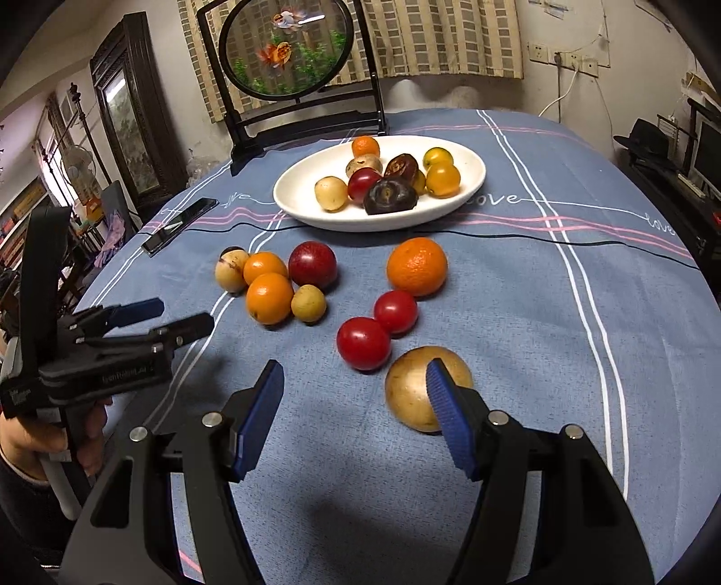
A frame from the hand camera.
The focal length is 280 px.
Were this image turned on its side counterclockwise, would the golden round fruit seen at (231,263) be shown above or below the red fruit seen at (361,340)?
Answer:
Below
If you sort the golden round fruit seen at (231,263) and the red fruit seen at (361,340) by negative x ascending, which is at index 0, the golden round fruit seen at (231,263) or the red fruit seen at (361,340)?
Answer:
The red fruit
